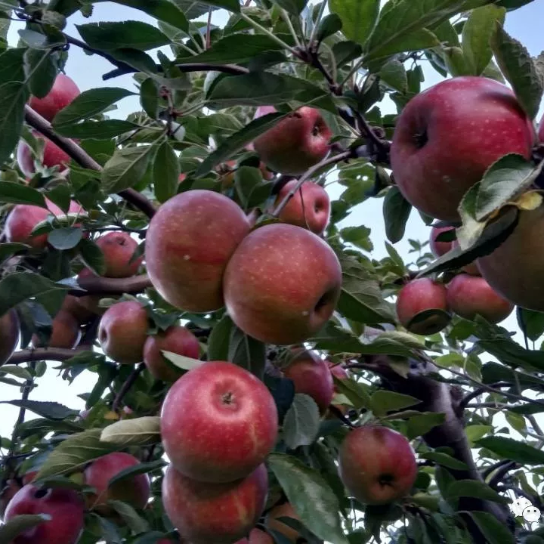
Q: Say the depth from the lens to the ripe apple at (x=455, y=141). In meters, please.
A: 0.531 meters
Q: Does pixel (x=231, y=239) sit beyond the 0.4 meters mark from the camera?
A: Yes
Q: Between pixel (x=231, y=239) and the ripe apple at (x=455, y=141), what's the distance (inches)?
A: 6.4 inches
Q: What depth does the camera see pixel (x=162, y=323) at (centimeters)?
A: 84.9 centimeters
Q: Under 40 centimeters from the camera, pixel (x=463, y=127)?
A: No
